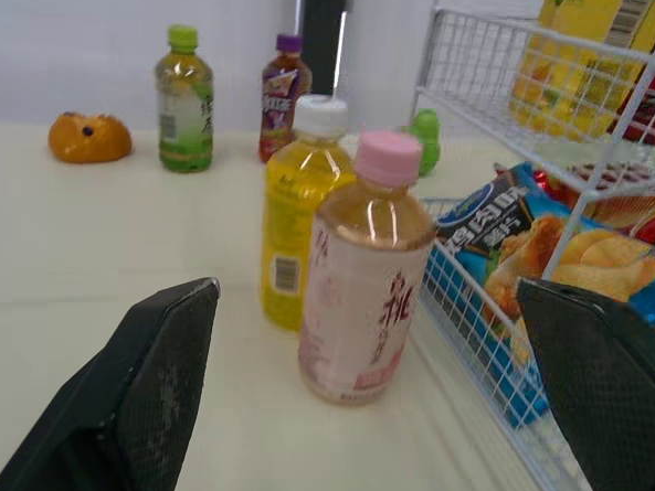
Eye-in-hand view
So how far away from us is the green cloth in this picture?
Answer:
no green cloth visible
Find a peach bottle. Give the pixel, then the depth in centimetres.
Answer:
x=366, y=283, 20.7 cm
